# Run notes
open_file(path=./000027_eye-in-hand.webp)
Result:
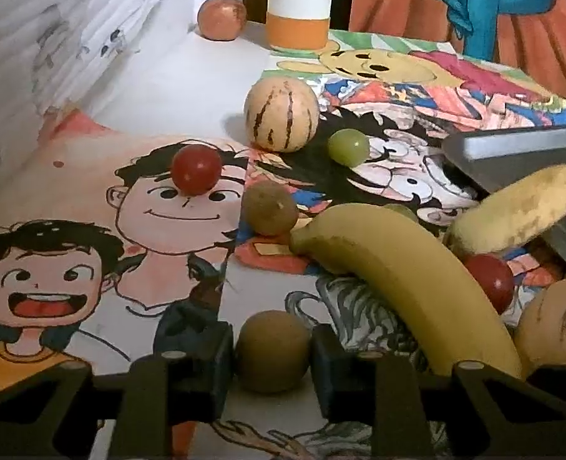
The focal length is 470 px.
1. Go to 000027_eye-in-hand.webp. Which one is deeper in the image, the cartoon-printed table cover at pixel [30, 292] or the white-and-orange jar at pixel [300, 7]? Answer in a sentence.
That's the white-and-orange jar.
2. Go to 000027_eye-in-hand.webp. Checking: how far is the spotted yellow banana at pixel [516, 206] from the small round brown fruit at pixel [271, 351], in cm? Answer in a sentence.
My estimate is 15.6 cm.
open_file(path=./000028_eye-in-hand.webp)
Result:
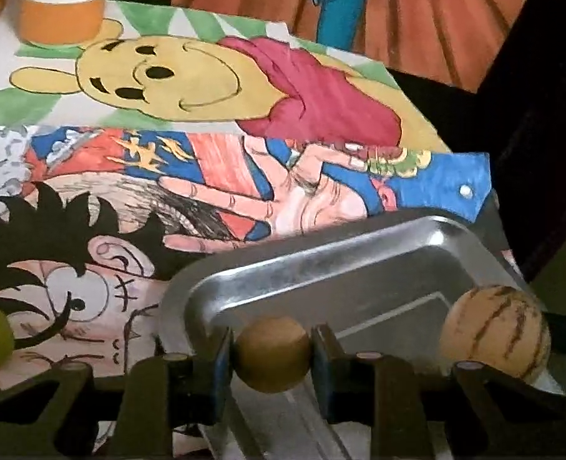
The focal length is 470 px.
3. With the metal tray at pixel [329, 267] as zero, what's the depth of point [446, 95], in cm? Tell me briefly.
Just about 59.5 cm.
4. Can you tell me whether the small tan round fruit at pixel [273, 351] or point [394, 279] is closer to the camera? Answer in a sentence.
The small tan round fruit at pixel [273, 351] is closest.
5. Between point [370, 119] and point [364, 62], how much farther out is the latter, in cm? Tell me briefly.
Roughly 11.7 cm farther from the camera.
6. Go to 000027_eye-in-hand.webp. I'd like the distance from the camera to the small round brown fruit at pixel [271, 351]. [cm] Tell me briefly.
Roughly 14.0 cm from the viewpoint.
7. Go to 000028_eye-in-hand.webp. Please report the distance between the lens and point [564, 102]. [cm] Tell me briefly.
Somewhere near 75.9 cm.
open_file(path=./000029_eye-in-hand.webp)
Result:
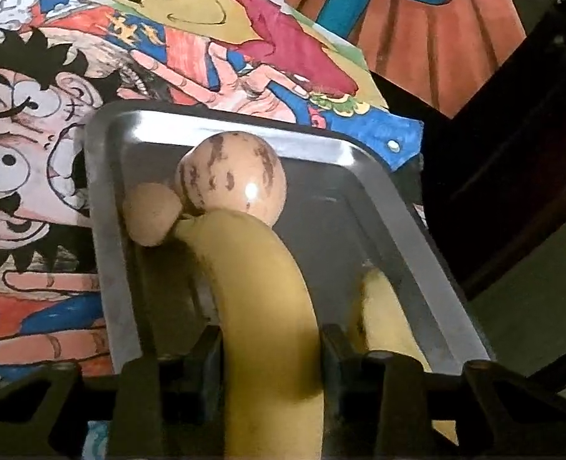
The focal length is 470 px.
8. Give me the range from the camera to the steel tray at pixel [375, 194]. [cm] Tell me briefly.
31.0 cm.
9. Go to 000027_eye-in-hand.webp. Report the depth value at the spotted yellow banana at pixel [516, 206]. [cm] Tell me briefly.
21.9 cm.
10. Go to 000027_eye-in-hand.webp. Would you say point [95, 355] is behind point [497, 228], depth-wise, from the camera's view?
no
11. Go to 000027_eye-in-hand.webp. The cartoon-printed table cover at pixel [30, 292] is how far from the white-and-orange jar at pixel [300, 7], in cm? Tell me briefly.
About 45.8 cm, straight-line.
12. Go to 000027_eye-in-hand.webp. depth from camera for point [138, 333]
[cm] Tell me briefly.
About 17.5 cm from the camera.
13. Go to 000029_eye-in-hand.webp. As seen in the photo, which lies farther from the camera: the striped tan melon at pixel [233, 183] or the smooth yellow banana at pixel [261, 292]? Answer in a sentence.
The striped tan melon is further.
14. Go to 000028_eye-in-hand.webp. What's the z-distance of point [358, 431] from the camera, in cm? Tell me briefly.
Looks like 18.4 cm.
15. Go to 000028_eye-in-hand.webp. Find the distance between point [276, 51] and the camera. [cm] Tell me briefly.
About 43.6 cm from the camera.
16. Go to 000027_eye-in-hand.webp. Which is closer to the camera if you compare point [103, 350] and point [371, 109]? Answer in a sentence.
Pretty sure it's point [103, 350].
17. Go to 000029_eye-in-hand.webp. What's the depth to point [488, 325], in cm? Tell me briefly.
81.9 cm or so.
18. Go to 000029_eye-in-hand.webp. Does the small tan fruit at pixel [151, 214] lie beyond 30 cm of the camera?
no
